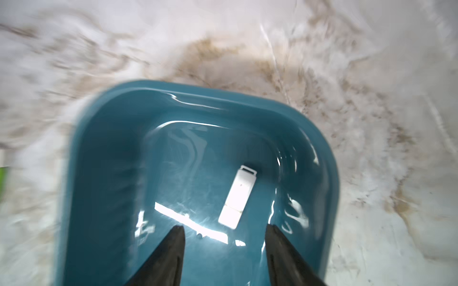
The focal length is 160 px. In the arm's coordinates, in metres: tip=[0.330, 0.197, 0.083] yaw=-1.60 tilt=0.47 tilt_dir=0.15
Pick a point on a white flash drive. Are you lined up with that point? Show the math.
White flash drive: pixel (245, 177)
Going straight down, the gripper lands at: (231, 200)
Offset right in the picture ≈ 0.012 m
Offset up in the picture ≈ 0.020 m
Picture right, in the arm's axes = (cos(yaw), sin(yaw)) = (cos(-1.60), sin(-1.60)) = (-0.029, -1.000)
Picture up, in the arm's axes = (-sin(yaw), cos(yaw)) = (1.000, -0.029)
Move = offset right × picture right + offset up × picture up = 0.012 × (-0.029, -1.000) + 0.020 × (1.000, -0.029) = (0.020, -0.013) m
Goal = tip + move = (0.330, 0.197) + (0.020, -0.013) = (0.350, 0.184) m
Distance to move = √(0.020² + (-0.013)²) = 0.024 m
Lined up (within 0.02 m)? 0.024 ≥ 0.02, so no
